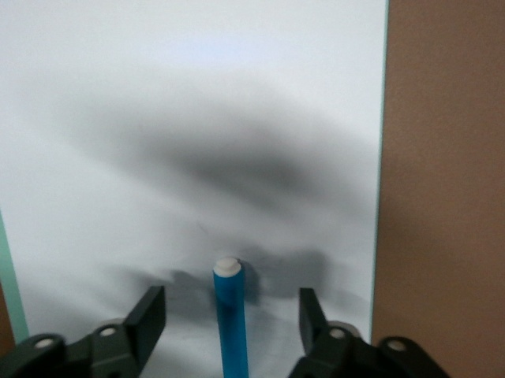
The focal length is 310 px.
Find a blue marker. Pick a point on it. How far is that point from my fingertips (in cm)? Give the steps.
Where the fingertips would meet: at (234, 301), depth ≈ 16.4 cm
Blue marker: at (229, 272), depth ≈ 16.5 cm
Forward = object depth - fingertip depth = 16.5 - 16.4 = 0.1 cm
Right of the fingertips ≈ -0.3 cm
Down from the fingertips ≈ -1.5 cm
Distance = √(forward² + right² + down²) = √(0.1² + (-0.3)² + (-1.5)²) = 1.5 cm
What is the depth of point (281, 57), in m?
0.151
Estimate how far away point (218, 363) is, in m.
0.190
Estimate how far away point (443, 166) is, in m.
0.163
